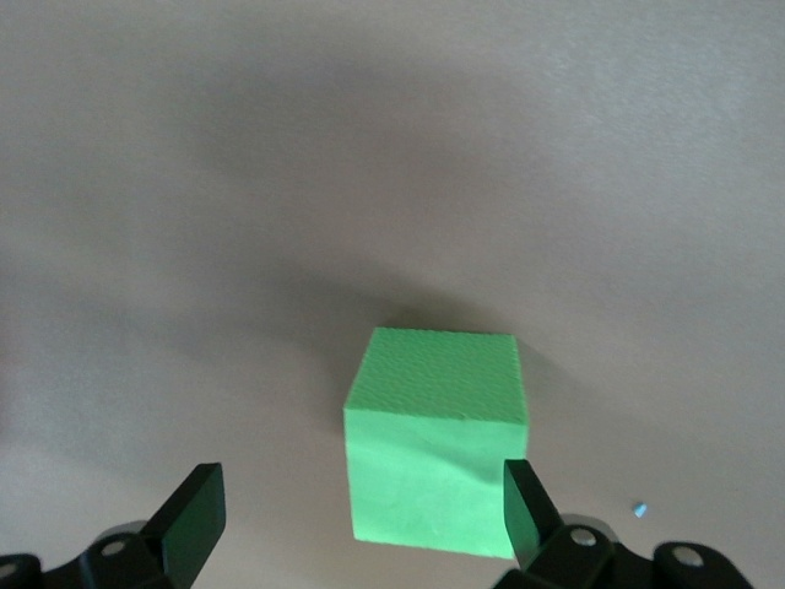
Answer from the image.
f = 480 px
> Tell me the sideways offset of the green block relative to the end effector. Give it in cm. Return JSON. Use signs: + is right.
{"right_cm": 2.3}
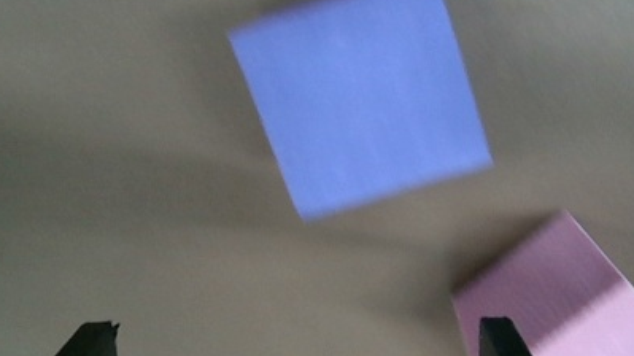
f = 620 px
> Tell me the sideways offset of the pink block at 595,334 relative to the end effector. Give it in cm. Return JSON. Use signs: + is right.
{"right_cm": 9.1}
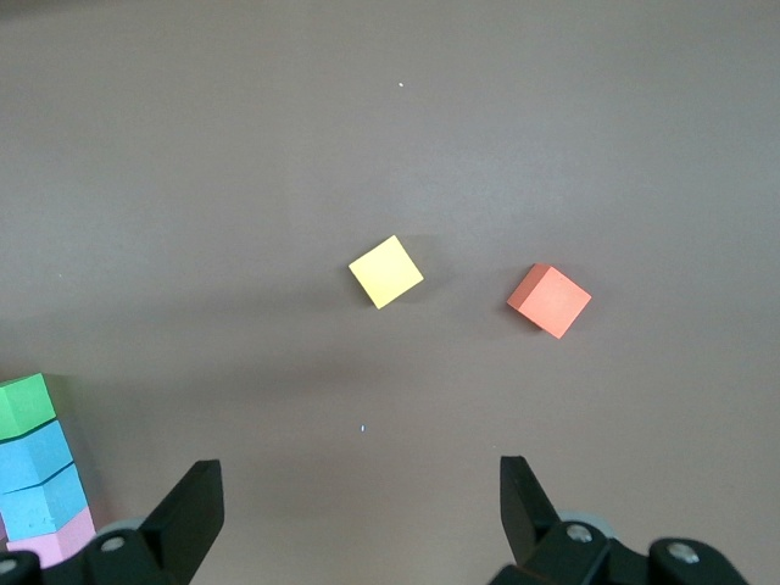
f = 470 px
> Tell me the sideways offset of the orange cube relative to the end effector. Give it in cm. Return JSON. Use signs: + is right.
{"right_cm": 18.8}
